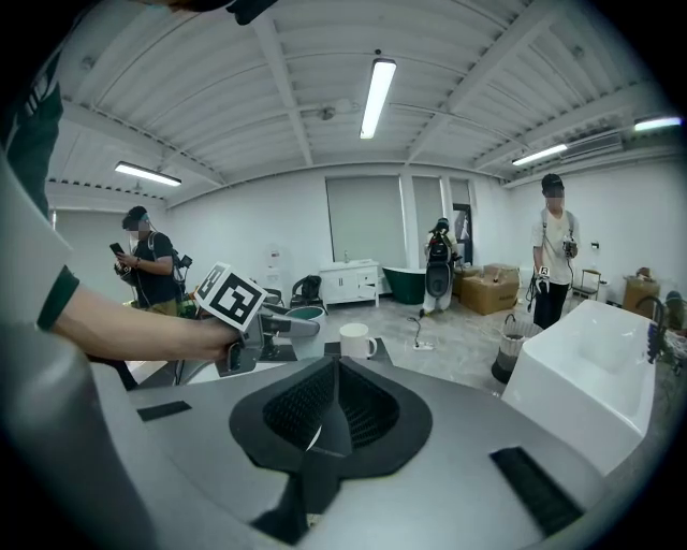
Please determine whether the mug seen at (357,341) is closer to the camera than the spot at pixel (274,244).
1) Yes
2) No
1
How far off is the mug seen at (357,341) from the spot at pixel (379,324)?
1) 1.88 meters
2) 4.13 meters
1
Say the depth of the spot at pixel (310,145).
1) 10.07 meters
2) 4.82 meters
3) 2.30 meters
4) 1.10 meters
3
